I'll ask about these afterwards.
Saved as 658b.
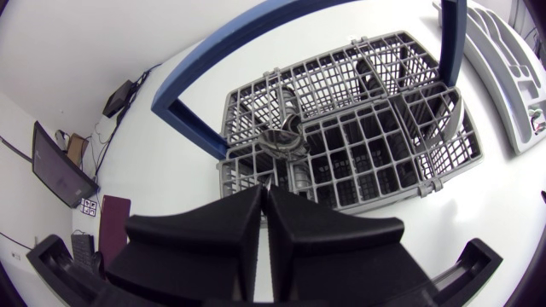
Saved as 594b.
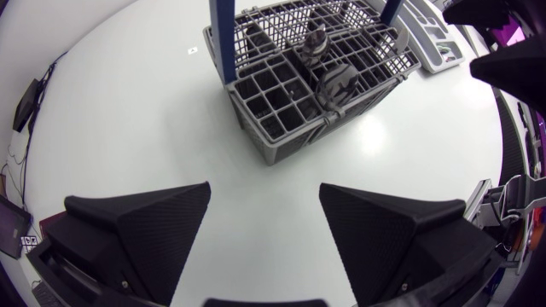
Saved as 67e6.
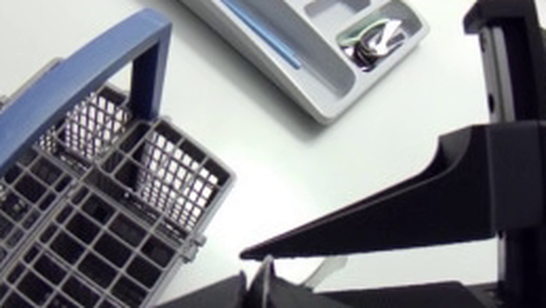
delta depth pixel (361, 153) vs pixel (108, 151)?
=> 23.6 cm
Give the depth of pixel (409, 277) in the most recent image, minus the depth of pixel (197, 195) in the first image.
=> 12.2 cm
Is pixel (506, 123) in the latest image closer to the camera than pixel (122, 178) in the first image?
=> yes
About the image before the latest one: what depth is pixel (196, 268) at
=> 21.1 cm
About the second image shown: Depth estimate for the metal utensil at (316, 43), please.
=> 13.3 cm
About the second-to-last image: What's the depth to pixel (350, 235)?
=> 7.2 cm
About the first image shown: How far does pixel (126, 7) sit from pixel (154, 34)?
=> 16.9 cm
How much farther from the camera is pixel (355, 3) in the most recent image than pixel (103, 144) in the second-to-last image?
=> 35.3 cm
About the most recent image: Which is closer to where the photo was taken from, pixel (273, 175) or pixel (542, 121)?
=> pixel (542, 121)
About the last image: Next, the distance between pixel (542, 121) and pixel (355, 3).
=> 53.1 cm
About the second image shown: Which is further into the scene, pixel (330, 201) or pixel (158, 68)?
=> pixel (158, 68)
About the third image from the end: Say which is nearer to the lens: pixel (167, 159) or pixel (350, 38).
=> pixel (350, 38)
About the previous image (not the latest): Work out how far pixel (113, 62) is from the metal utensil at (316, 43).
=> 44.0 cm
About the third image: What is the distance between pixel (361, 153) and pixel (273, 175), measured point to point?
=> 11.2 cm
